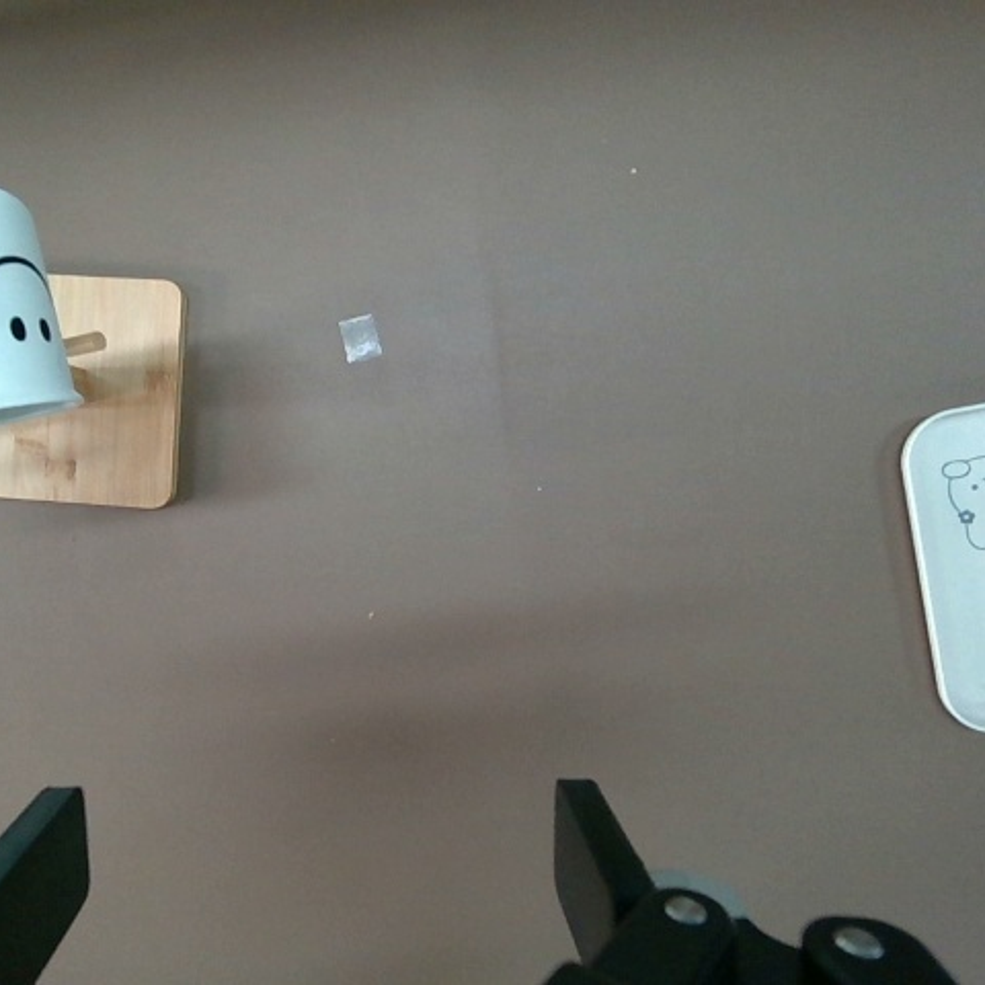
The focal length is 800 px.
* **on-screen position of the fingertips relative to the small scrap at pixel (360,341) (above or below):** Below
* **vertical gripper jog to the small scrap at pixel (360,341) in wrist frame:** Up by 14 cm
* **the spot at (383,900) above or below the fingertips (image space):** Below
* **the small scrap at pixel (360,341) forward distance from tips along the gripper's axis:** 40 cm
